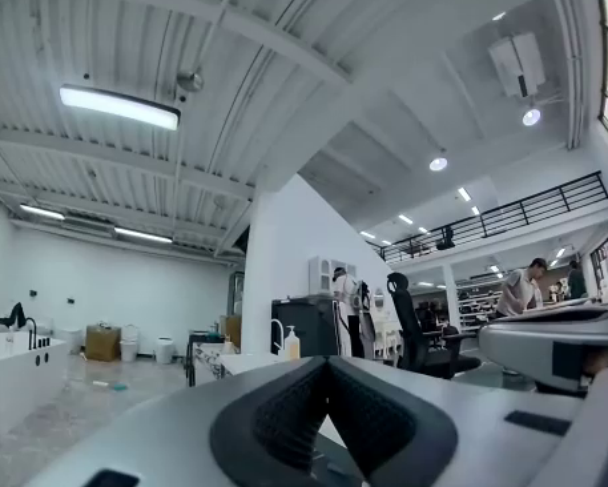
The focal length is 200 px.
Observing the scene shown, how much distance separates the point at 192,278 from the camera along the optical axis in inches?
188.23

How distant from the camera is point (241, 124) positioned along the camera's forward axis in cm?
185.8

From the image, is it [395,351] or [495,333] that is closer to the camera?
[495,333]

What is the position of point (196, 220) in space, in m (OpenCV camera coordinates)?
(-2.134, -0.480, 3.796)

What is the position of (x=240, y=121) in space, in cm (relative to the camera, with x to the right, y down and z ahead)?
(-64.4, -120.6, 182.7)

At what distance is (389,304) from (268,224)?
3801mm

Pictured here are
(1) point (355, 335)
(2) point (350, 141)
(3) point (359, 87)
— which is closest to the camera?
(3) point (359, 87)

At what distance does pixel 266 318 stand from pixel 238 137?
1.932 metres

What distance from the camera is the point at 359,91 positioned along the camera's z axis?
126.5 cm

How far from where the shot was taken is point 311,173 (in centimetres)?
723.1

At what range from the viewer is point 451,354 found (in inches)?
40.05

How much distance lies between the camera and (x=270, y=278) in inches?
84.87

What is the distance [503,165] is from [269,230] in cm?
716.2

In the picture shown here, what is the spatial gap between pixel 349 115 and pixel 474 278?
7536 millimetres

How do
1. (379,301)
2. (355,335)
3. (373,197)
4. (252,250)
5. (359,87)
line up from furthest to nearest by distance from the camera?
(373,197), (379,301), (355,335), (252,250), (359,87)

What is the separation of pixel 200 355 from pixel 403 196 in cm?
767.1

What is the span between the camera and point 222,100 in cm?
158.8

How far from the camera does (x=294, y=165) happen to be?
2.064 meters

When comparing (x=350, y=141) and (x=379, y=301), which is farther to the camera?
(x=350, y=141)

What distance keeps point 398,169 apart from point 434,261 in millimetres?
3553

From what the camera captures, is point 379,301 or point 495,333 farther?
point 379,301

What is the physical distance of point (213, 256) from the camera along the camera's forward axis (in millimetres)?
4983

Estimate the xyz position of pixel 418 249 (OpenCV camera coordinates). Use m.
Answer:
(4.177, 0.172, 6.657)
